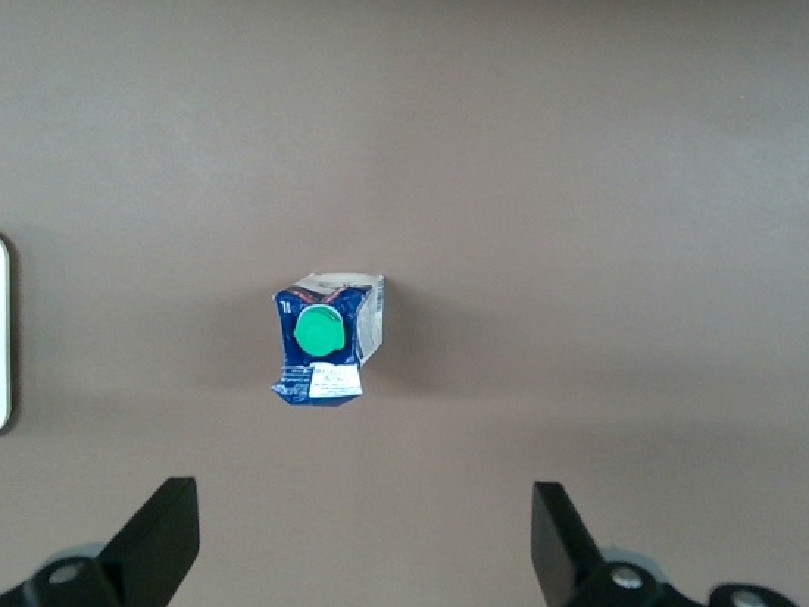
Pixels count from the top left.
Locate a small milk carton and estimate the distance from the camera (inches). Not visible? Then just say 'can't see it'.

(x=321, y=347), 15.3 inches

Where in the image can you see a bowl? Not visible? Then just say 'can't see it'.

can't see it

